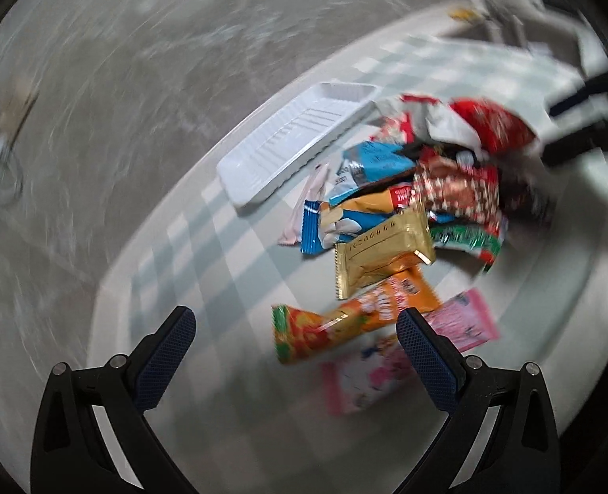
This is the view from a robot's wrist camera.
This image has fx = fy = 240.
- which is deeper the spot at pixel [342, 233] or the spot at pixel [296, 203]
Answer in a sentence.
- I think the spot at pixel [296, 203].
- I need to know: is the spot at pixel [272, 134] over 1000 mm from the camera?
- No.
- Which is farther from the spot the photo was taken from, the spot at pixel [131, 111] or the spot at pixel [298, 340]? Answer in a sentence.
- The spot at pixel [131, 111] is more distant.
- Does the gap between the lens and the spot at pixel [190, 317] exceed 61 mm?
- Yes.
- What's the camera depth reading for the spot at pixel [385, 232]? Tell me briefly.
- Around 186 mm.
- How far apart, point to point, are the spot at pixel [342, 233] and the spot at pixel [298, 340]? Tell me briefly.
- ~102 mm
